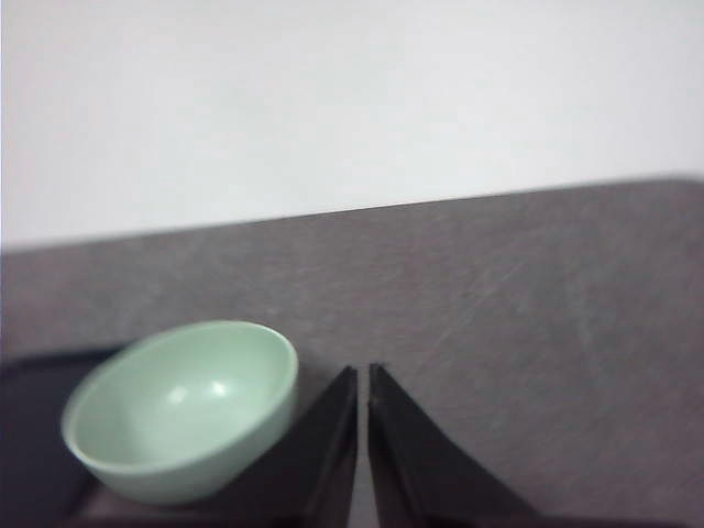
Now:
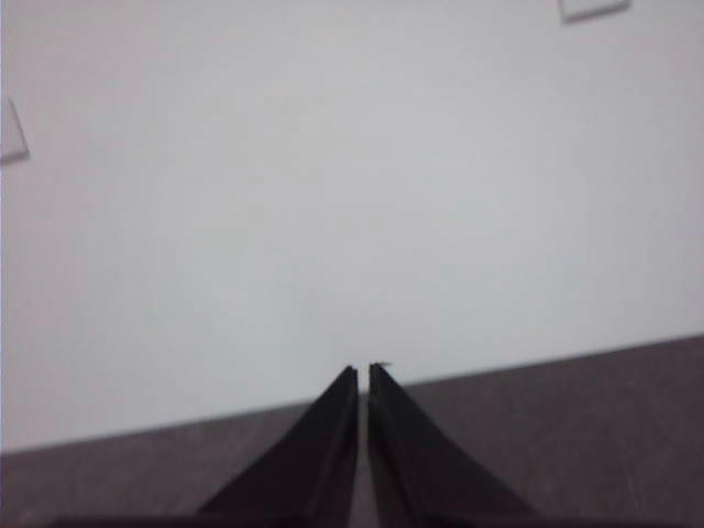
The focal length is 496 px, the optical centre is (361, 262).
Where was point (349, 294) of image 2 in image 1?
[302, 105]
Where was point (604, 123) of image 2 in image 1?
out of view
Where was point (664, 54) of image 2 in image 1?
out of view
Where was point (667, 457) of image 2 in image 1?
[609, 269]
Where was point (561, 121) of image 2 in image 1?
out of view
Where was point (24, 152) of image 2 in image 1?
out of view
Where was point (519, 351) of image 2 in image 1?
[476, 181]
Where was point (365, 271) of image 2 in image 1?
[322, 78]
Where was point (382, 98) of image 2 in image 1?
out of view
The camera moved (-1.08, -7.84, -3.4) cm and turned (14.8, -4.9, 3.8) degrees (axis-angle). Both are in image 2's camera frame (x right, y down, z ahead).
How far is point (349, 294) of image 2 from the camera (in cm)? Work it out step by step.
Same point in image 1: (302, 105)
Lens distortion: small
Without the rotation = (302, 105) rotated by (-14.8, 4.9, -3.8) degrees = (341, 241)
Parallax in y = 241 − 294 = -53 px
Pixels from centre = 241 − 262 = -21 px
Depth = (focal length × move down − pixels from centre × move ahead) / parallax = (496 × (-7.84) − (-21) × (-3.4)) / (-53) = (-3888.64 − 71.4) / (-53) = -3960.04 / (-53) = 74.7 cm
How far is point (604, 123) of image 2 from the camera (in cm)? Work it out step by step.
Same point in image 1: out of view, so can't triangulate
Depth ≈ 69.3 cm
